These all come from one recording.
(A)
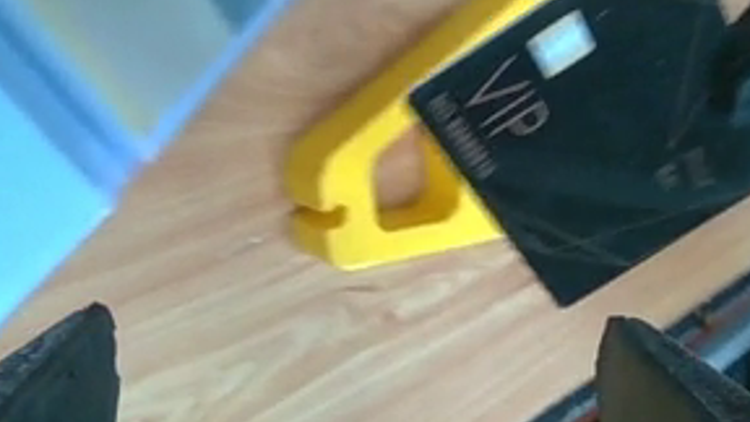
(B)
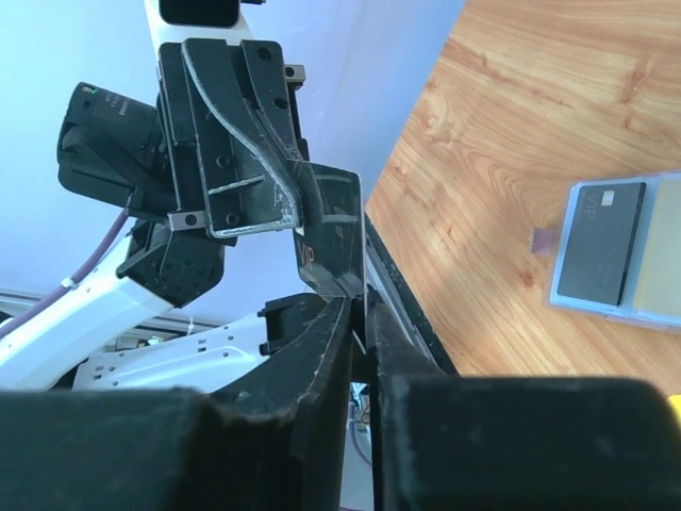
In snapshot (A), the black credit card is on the right.
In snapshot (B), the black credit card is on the right.
